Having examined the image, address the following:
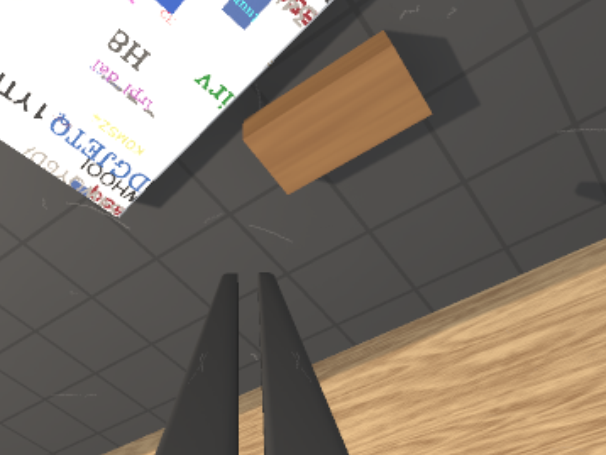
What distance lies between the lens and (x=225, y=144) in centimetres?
22.8

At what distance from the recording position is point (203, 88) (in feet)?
0.642

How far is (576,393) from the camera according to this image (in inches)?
20.56

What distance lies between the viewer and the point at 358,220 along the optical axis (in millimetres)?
260

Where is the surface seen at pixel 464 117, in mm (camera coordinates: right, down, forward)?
(66, -47, 230)

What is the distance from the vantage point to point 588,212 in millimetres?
267

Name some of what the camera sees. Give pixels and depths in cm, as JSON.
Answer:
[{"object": "block", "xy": [336, 115], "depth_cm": 20.5}]

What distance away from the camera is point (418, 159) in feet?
0.791

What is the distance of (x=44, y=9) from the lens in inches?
6.76

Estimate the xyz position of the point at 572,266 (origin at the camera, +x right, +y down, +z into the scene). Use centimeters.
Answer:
(27.9, 3.7, 60.6)

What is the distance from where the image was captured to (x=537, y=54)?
0.215 meters
